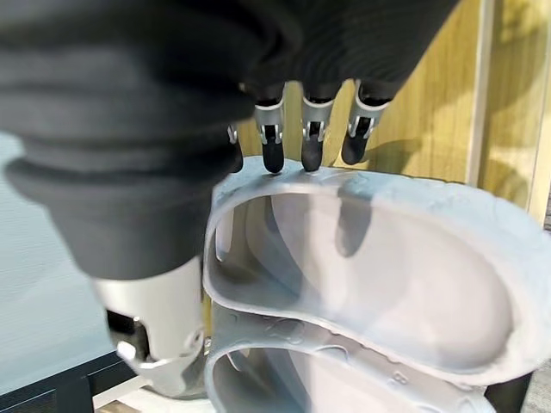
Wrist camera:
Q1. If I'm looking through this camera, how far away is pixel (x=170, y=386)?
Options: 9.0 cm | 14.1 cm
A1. 9.0 cm

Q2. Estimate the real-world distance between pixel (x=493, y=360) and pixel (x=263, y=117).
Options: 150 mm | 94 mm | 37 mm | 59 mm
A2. 150 mm

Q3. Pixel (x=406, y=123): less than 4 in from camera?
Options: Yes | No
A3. No

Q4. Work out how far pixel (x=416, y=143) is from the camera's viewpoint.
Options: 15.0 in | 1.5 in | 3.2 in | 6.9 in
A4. 6.9 in

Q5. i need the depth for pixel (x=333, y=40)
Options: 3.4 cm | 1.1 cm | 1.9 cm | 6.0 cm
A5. 6.0 cm

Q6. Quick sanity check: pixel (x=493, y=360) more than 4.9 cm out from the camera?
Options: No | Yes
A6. Yes

